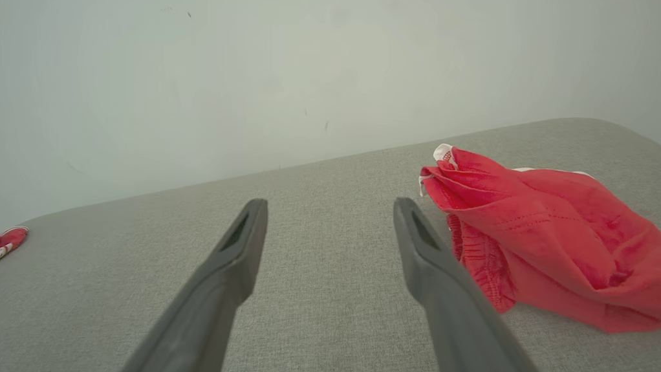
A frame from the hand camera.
**Question:** What's the straight distance from the point at column 301, row 356 over to the point at column 108, row 27?
[1] 1183 millimetres
[2] 620 millimetres
[3] 2255 millimetres
[4] 325 millimetres
**Answer:** [2]

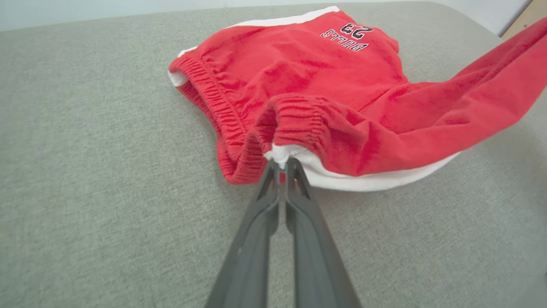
**Question:** What's the straight distance from the point at column 357, row 95 over to the point at column 289, row 33?
[1] 162 millimetres
[2] 105 millimetres
[3] 44 millimetres
[4] 68 millimetres
**Answer:** [2]

